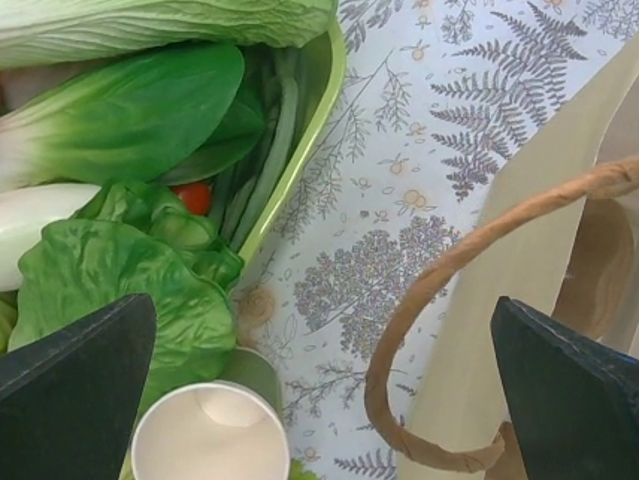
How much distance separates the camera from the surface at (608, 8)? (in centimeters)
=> 42.7 cm.
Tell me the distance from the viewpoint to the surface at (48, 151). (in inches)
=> 13.8 in.
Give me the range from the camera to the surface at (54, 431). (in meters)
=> 0.098 m.
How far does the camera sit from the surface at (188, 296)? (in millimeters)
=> 302 mm.
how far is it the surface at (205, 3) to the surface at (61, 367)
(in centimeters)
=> 26.4 cm.
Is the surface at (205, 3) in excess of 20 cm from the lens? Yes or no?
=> Yes.
